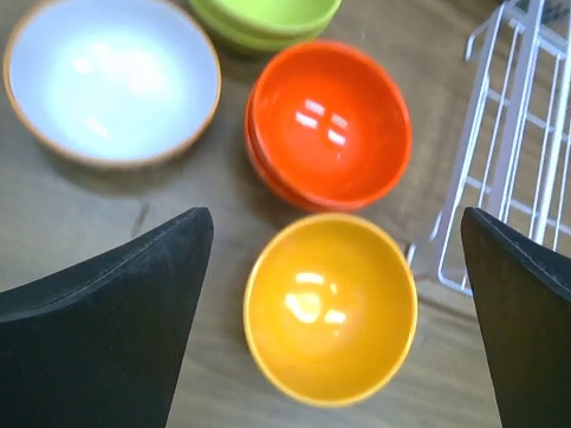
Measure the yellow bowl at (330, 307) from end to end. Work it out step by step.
Actual span ~ 11.0 cm
Opposite edges: (330, 213), (330, 406)
Span in pixels = 406 - 213 = 193 px
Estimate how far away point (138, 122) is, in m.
0.285
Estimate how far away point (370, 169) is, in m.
0.319
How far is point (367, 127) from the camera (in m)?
0.331
